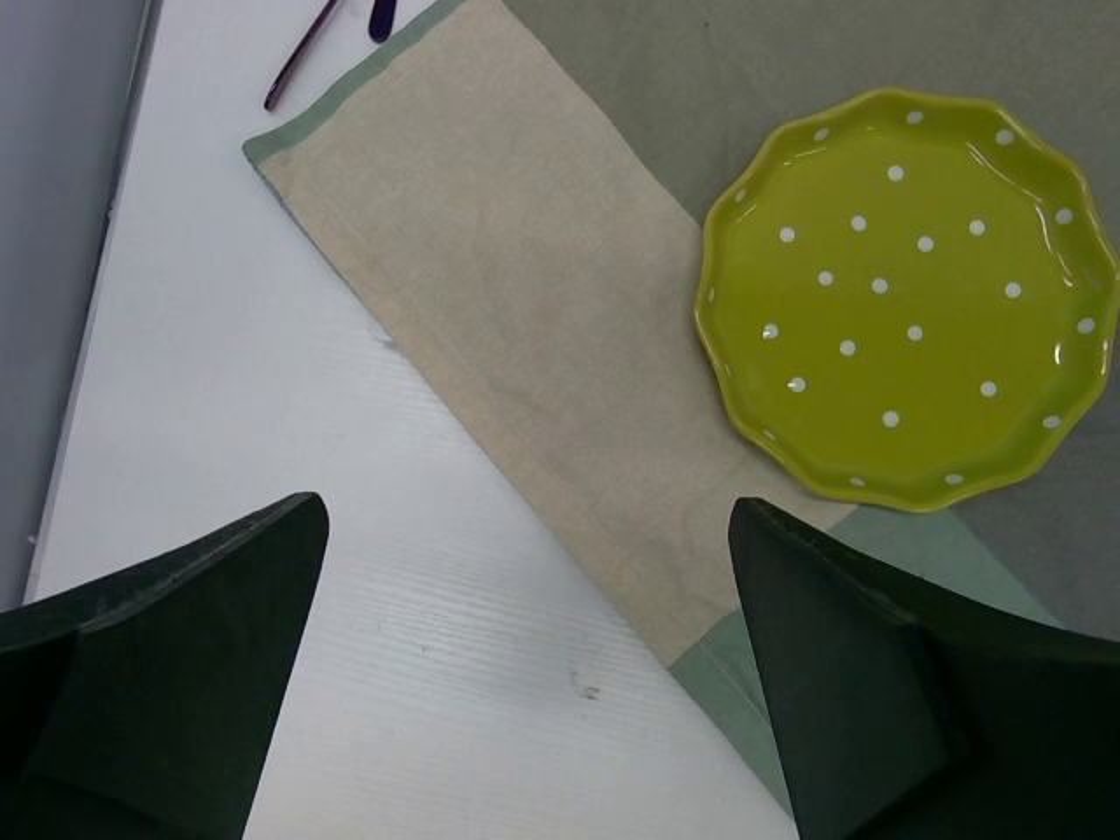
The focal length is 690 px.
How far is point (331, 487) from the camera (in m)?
0.34
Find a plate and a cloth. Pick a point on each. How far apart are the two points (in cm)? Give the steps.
Plate: pixel (907, 301), depth ≈ 32.7 cm
Cloth: pixel (508, 179), depth ≈ 33.9 cm
Gap across the image ≈ 20.3 cm
Depth gap = 33.9 - 32.7 = 1.2 cm
Total distance = sqrt(gap across the image^2 + depth gap^2) = sqrt(20.3^2 + 1.2^2) = 20.3 cm
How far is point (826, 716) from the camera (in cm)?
9.7
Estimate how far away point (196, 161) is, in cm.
34.8
